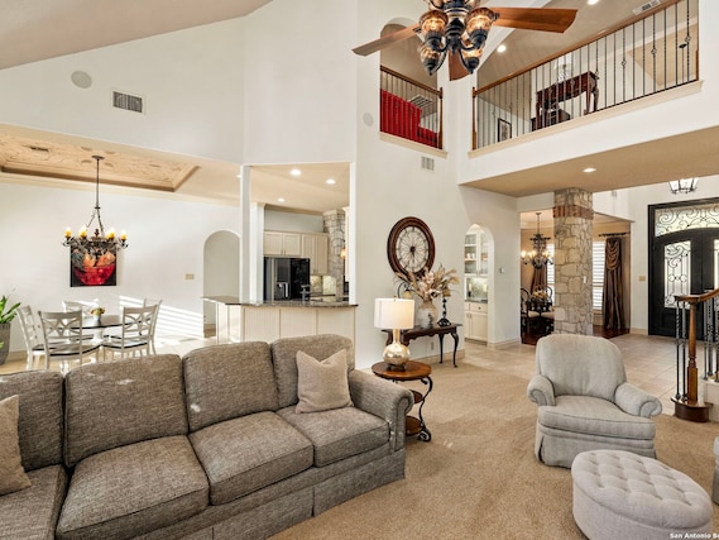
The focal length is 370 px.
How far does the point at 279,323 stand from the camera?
488 cm

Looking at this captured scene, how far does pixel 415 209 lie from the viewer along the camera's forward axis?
540cm

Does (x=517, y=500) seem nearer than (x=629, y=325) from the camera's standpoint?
Yes

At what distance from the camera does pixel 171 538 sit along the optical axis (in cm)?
171

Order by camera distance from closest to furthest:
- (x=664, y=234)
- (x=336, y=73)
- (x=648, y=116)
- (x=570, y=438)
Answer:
(x=570, y=438) < (x=648, y=116) < (x=336, y=73) < (x=664, y=234)

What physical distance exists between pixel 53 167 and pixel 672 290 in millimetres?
11649

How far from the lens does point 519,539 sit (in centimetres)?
193

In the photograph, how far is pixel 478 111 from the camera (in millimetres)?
6278

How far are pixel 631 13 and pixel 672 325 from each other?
607 cm

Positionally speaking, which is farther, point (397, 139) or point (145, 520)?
point (397, 139)

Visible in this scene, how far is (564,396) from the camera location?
291 cm

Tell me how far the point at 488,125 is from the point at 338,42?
3571 millimetres

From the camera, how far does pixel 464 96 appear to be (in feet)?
19.2

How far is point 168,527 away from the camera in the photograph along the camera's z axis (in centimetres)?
170

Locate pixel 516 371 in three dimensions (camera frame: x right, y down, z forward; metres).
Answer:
(2.24, 1.44, 5.13)

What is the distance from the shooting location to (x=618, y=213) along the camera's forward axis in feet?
25.6

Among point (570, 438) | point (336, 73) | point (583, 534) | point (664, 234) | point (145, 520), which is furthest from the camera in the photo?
point (664, 234)

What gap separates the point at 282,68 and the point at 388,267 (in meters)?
2.99

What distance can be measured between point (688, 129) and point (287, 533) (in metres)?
4.97

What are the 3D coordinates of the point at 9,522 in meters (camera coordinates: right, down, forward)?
(-1.33, 0.96, 1.45)

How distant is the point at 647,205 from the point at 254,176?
27.3ft

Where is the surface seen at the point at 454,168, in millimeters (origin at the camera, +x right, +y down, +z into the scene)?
(1551, -1641, 5889)

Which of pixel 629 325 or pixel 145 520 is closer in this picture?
pixel 145 520
